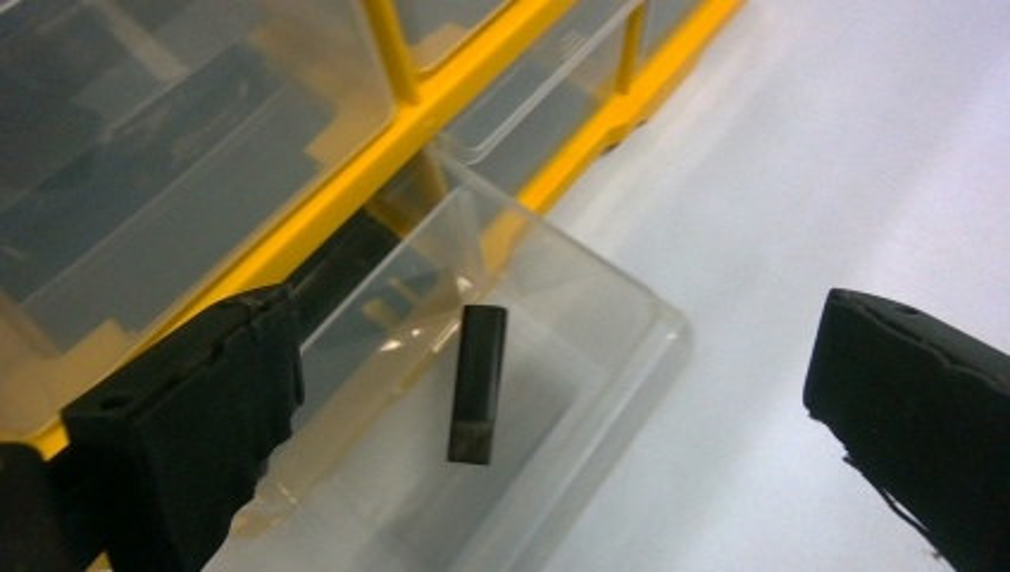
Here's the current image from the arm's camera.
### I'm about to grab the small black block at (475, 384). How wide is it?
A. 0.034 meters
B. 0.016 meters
B.

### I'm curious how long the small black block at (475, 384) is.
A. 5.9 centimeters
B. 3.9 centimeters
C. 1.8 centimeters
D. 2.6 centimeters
A.

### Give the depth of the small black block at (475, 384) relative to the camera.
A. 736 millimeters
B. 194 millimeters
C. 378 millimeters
B.

